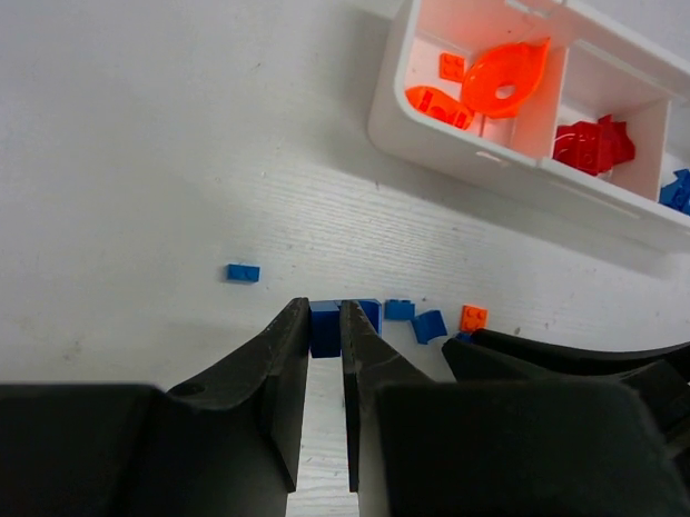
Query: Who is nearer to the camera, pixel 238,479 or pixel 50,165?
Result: pixel 238,479
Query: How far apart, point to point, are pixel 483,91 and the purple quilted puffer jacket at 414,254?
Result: I don't see any purple quilted puffer jacket in this image.
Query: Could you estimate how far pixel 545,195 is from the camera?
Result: approx. 256 millimetres
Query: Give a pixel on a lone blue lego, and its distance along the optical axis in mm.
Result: 243,272, 220 millimetres
